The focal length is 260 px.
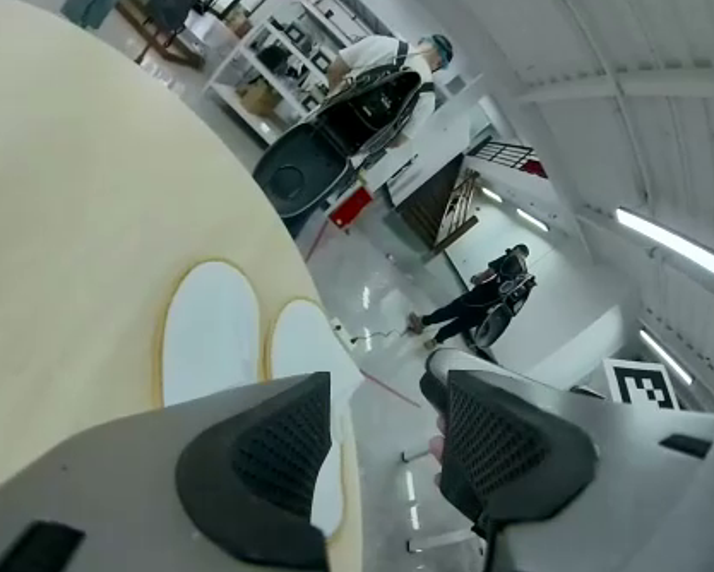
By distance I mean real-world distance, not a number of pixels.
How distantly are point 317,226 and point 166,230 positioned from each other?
2.333 meters

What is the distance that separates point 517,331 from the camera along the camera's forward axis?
14.123 feet

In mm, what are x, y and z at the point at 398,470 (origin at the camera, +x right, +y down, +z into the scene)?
(208, 1068, 1355)

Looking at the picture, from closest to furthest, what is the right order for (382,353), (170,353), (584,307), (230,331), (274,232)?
(170,353), (230,331), (274,232), (382,353), (584,307)

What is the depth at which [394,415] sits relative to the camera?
1656 mm

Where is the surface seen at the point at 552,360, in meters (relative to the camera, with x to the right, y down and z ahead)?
(3.162, 1.346, 3.577)

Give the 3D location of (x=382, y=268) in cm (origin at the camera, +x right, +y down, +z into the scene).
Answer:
(32.0, -22.2, 322.6)

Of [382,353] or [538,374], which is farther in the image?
[538,374]

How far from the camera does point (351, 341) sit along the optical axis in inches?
71.76

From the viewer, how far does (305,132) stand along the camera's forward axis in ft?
3.407

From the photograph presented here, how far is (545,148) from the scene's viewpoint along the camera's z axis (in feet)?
8.862

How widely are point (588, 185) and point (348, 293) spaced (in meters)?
3.640

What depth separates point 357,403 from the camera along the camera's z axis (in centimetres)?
149.8

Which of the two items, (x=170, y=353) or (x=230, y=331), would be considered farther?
(x=230, y=331)

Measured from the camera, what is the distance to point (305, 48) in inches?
82.35

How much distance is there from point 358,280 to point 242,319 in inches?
88.66

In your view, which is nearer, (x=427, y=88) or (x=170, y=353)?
(x=170, y=353)

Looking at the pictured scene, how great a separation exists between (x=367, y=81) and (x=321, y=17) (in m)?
2.068

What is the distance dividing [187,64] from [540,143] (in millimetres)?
4774

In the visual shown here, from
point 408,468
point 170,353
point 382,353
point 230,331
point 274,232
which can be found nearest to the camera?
point 170,353

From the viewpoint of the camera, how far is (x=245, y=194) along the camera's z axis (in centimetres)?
44.5

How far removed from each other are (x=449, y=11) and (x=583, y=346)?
539.2cm

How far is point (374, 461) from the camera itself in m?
1.280
